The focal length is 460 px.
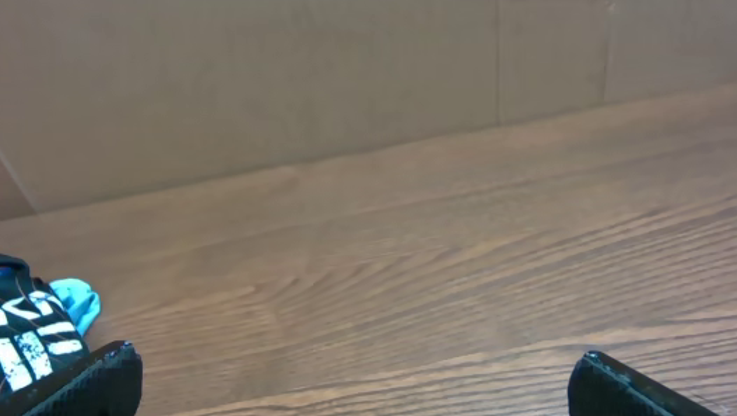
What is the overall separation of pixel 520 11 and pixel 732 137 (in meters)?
0.270

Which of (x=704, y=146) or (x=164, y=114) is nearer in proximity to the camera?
(x=704, y=146)

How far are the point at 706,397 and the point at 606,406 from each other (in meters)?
0.229

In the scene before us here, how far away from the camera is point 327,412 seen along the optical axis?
10.99 inches

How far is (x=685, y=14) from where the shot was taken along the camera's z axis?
0.578 m

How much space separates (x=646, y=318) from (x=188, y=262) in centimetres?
39.2

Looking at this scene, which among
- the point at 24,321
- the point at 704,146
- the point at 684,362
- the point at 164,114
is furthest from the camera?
the point at 164,114

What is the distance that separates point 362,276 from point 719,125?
44.9 centimetres

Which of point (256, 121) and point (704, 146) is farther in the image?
point (256, 121)

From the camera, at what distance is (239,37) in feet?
1.740

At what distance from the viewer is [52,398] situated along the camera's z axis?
2.66 inches

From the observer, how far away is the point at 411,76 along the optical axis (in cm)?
57.7

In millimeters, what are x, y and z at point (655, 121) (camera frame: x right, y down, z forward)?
(348, -105, 554)

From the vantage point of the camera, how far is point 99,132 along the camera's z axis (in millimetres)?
569

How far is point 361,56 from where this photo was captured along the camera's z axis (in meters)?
0.558

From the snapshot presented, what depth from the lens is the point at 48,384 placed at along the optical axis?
7.0cm

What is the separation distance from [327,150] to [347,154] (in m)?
0.027

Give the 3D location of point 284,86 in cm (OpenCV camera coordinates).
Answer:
(-10.5, -15.2, 56.6)

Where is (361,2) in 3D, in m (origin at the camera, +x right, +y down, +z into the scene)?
(-0.009, -0.239, 0.527)

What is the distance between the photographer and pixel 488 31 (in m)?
0.560

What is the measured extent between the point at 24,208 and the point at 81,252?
196mm

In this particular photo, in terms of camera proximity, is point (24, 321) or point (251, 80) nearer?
point (24, 321)

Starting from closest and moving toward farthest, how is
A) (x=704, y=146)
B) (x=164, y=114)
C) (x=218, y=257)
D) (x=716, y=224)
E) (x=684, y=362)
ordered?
1. (x=684, y=362)
2. (x=716, y=224)
3. (x=218, y=257)
4. (x=704, y=146)
5. (x=164, y=114)
